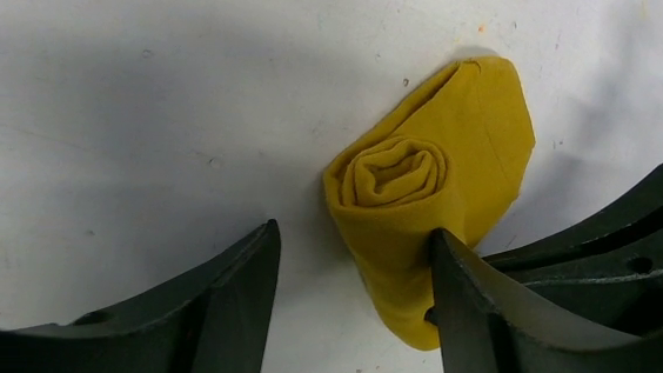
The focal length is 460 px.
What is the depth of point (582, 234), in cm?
18.9
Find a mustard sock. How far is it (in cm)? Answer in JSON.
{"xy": [443, 160], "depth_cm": 15.9}
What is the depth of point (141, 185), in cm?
12.3
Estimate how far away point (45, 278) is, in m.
0.12
